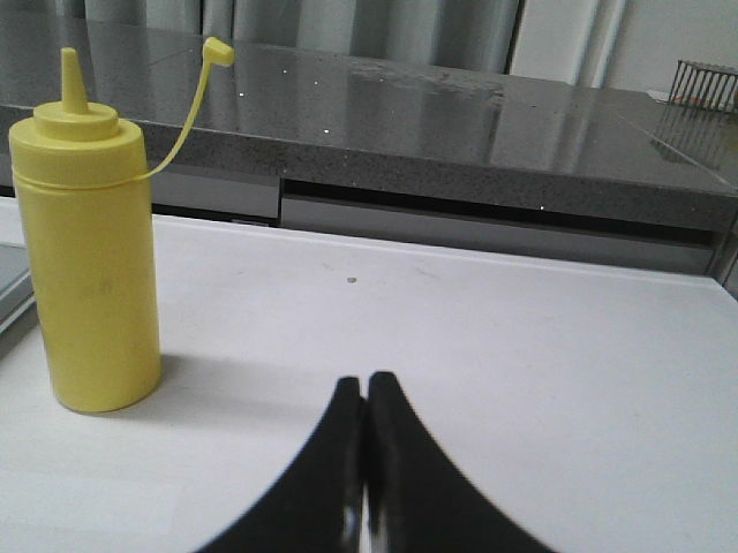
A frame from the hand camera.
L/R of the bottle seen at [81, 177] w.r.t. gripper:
left
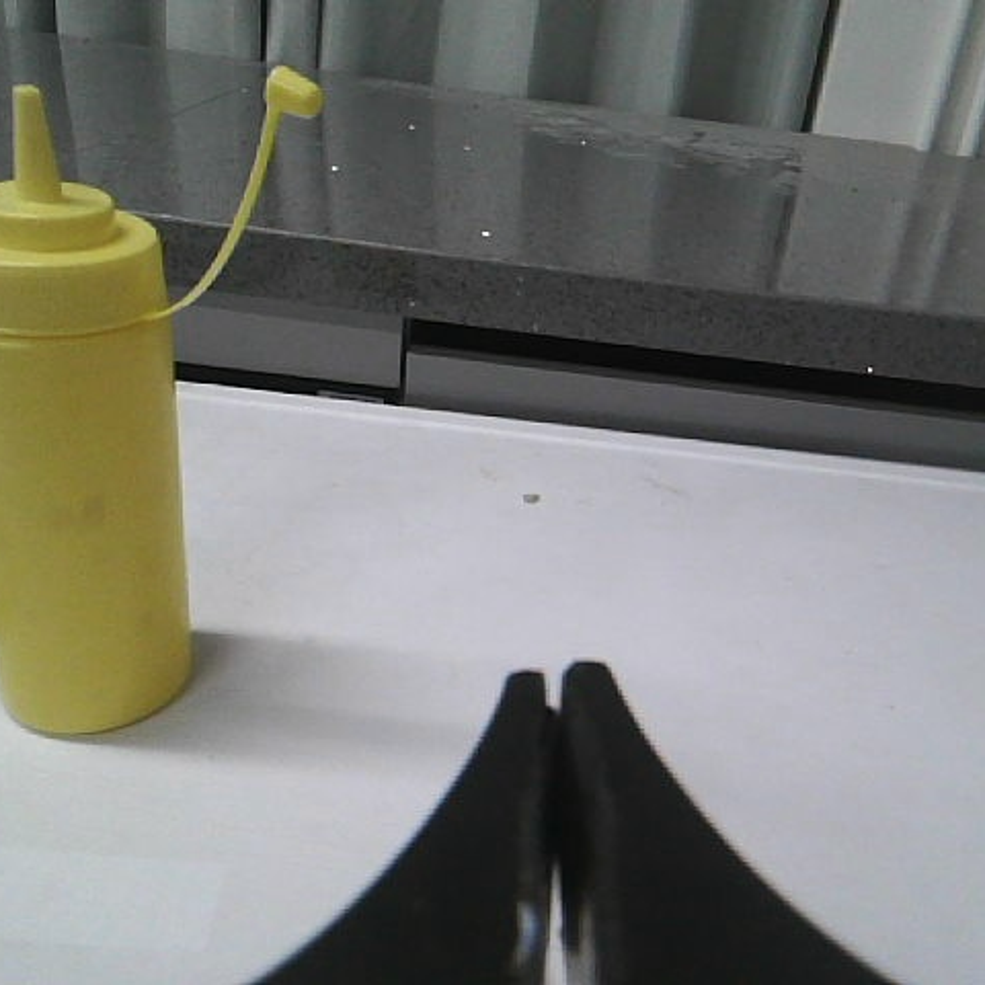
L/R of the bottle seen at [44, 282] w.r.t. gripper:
left
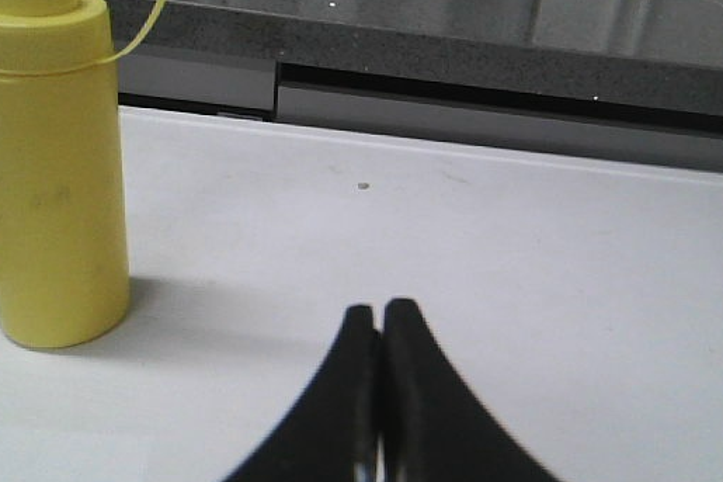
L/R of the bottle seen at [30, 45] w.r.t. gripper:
left
